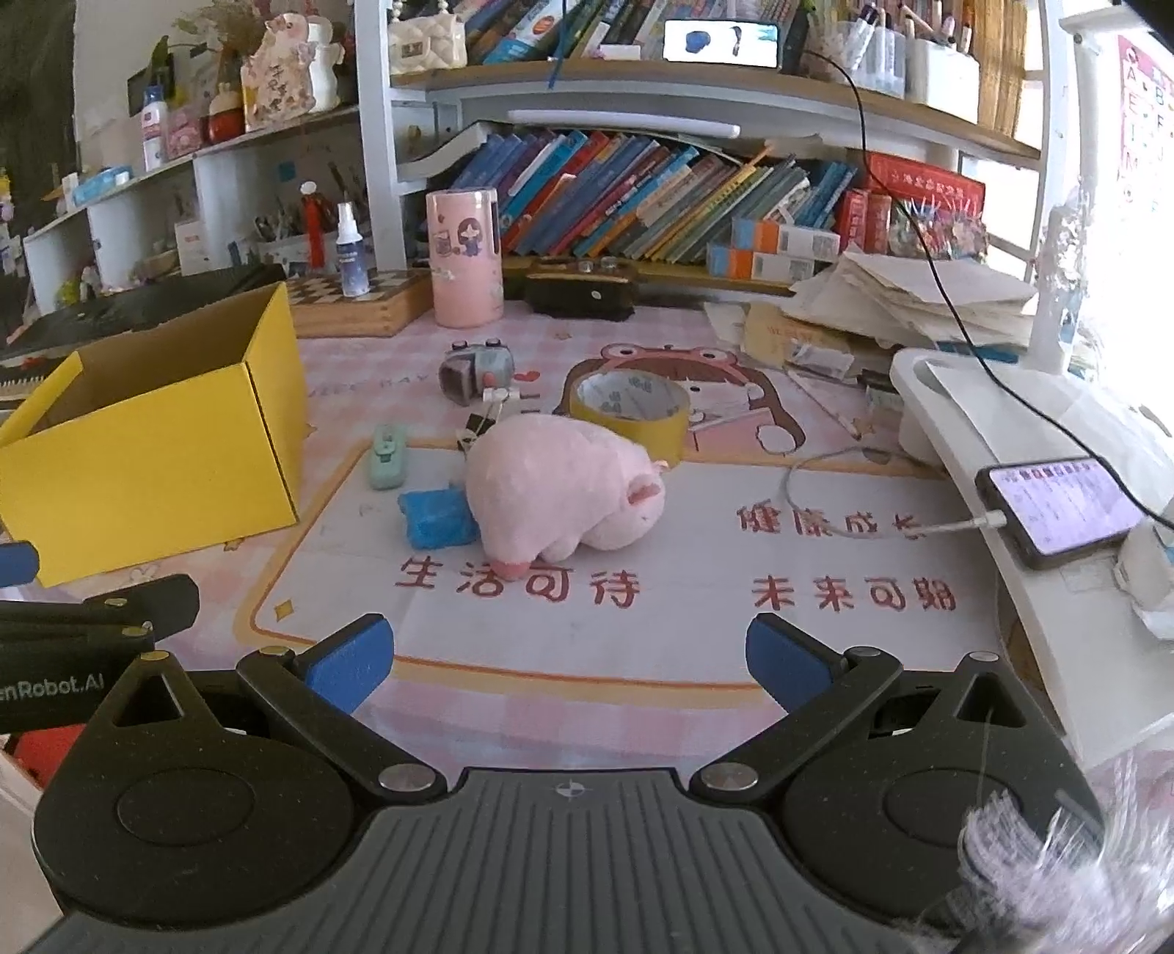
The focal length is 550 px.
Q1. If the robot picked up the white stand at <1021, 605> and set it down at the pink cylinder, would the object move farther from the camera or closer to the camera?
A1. farther

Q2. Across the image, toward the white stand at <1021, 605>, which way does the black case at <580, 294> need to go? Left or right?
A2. right

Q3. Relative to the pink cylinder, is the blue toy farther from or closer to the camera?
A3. closer

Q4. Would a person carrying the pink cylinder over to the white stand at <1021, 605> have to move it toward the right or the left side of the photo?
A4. right

